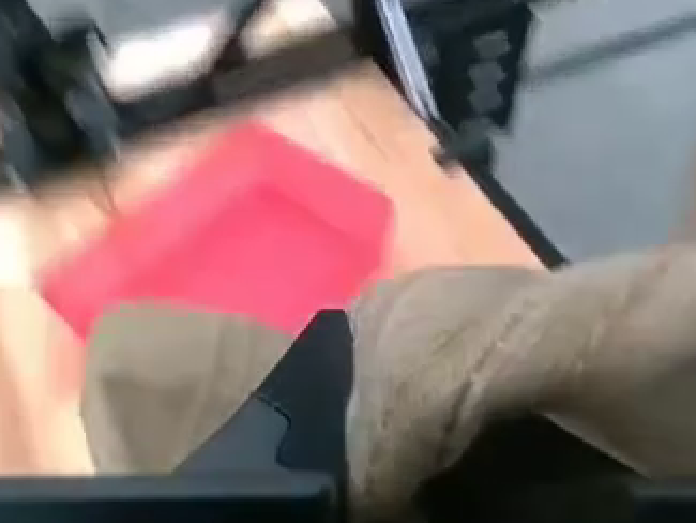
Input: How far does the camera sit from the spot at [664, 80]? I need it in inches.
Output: It's roughly 84.1 in from the lens.
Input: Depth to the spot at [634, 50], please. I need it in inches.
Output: Somewhere near 87.8 in.
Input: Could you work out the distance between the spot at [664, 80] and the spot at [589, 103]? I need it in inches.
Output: Just about 10.4 in.
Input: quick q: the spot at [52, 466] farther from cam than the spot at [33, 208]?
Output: No
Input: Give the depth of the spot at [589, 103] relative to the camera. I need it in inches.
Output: Somewhere near 81.8 in.
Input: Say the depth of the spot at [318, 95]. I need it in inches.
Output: I'd estimate 30.9 in.
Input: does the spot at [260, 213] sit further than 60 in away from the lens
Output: No
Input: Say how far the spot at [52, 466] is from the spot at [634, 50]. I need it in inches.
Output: Around 87.0 in, point to point.
